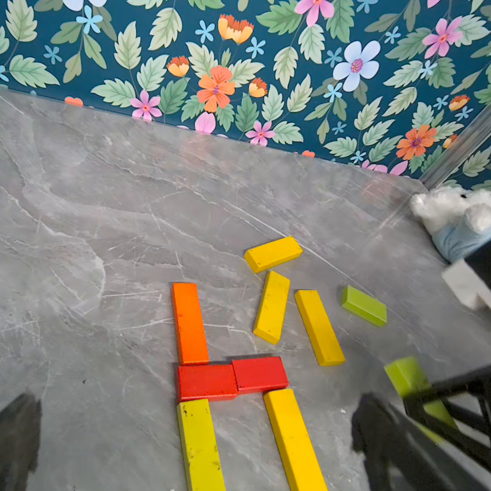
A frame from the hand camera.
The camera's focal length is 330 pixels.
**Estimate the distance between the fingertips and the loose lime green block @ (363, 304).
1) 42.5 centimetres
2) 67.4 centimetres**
1

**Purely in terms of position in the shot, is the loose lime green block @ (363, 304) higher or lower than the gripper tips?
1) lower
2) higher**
2

